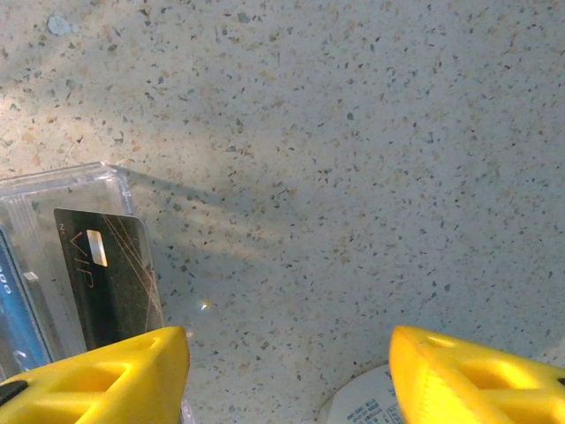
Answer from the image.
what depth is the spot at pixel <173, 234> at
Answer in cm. 15.7 centimetres
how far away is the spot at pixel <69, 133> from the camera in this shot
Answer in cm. 14.0 centimetres
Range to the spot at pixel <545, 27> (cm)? 17.0 centimetres
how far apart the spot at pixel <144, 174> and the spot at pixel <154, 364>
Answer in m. 0.098 metres
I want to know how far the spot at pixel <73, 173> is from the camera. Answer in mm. 143 millimetres
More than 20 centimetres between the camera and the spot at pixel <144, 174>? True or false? false
